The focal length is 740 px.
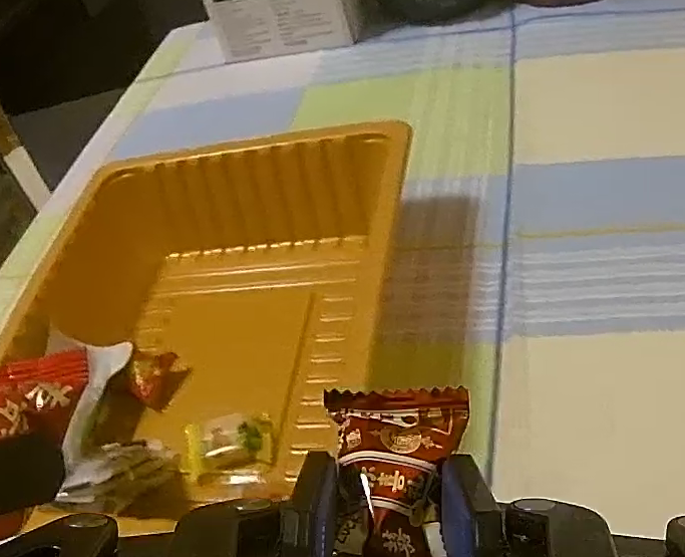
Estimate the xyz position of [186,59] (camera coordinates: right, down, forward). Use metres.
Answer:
(-0.164, -0.227, 0.750)

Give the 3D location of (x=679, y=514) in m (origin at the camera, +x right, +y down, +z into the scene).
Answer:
(0.137, 0.097, 0.275)

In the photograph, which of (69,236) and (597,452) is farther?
(69,236)

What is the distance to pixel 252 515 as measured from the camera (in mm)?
101

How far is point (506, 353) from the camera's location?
1.207ft

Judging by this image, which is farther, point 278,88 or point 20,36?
point 20,36

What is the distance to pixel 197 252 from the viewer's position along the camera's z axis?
49.7 cm

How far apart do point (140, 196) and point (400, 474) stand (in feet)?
1.254

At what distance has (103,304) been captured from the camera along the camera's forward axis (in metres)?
0.446

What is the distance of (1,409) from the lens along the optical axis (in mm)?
189

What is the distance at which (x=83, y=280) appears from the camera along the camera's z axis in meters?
0.436

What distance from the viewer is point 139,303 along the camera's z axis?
1.546 feet

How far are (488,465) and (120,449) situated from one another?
0.579ft

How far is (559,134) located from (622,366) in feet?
0.677

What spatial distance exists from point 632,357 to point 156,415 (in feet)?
0.819

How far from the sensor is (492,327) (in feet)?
1.258

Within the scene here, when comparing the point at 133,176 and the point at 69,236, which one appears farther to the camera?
the point at 133,176

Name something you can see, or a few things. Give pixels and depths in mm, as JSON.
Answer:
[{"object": "orange plastic tray", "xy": [230, 191], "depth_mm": 470}, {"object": "dark brown candy packet", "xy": [395, 482], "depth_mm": 141}]
